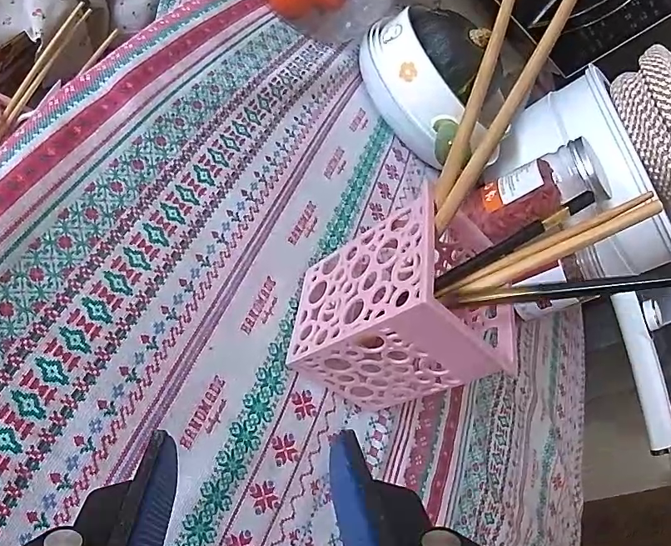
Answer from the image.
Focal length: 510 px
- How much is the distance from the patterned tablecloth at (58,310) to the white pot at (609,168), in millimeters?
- roughly 456 mm
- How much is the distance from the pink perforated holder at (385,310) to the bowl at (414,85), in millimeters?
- roughly 253 mm
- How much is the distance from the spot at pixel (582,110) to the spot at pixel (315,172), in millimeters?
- roughly 293 mm
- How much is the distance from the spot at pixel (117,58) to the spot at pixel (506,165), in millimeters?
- roughly 374 mm
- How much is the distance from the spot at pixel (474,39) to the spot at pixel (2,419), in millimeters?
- roughly 450 mm
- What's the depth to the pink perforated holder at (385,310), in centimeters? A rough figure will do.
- Estimated at 23 cm.
